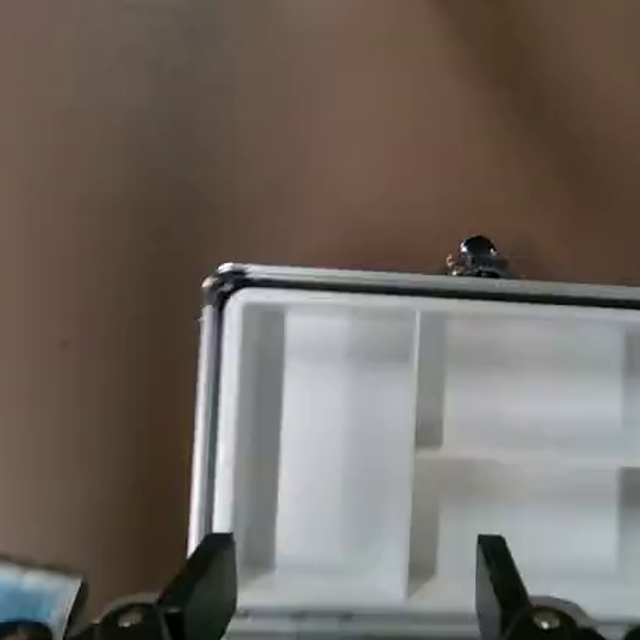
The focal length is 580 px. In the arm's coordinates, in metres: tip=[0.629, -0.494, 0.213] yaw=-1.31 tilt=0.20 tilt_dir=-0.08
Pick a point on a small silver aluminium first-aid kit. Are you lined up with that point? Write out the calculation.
Small silver aluminium first-aid kit: at (468, 447)
Where the gripper would land: (358, 485)
Offset right in the picture ≈ 0.055 m
Offset up in the picture ≈ 0.019 m
Picture right, in the arm's axes = (cos(yaw), sin(yaw)) = (cos(-1.31), sin(-1.31)) = (0.258, -0.966)
Picture up, in the arm's axes = (-sin(yaw), cos(yaw)) = (0.966, 0.258)
Move = offset right * picture right + offset up * picture up = 0.055 * (0.258, -0.966) + 0.019 * (0.966, 0.258) = (0.033, -0.048) m
New position = tip + move = (0.629, -0.494) + (0.033, -0.048) = (0.662, -0.542) m
Length of the move = sqrt(0.033^2 + (-0.048)^2) = 0.058 m
Lined up (within 0.02 m)? 0.058 >= 0.02, so no
